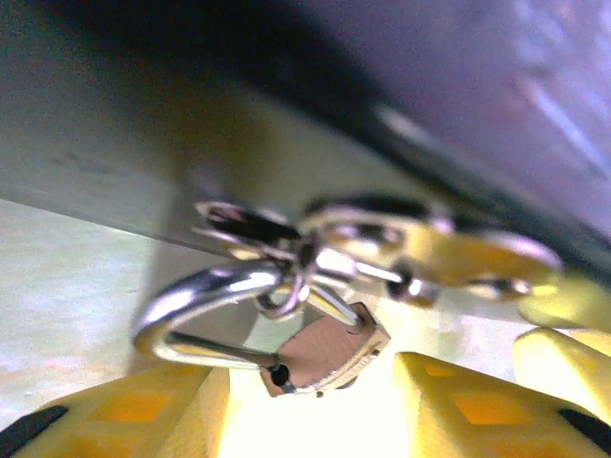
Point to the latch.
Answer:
[430,250]

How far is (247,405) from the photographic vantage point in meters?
0.102

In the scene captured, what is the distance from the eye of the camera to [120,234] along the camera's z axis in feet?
0.281

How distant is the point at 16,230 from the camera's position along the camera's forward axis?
0.075m

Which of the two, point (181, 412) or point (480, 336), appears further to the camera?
point (480, 336)

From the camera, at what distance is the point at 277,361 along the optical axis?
98 mm

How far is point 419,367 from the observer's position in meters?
0.078

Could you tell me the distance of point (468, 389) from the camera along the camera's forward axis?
0.229ft

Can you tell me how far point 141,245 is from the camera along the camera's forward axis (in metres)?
0.088

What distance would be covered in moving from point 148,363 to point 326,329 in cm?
4.4

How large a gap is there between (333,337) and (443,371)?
28 millimetres

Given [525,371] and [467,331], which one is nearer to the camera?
[525,371]

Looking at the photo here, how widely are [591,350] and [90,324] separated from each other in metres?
0.131

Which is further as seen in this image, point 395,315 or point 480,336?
point 480,336

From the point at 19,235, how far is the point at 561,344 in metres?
0.139

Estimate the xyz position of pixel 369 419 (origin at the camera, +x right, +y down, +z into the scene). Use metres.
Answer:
(0.022, 0.065, 0.127)

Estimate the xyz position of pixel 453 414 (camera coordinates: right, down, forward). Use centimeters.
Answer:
(2.4, 3.1, 6.1)

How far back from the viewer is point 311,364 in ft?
0.311
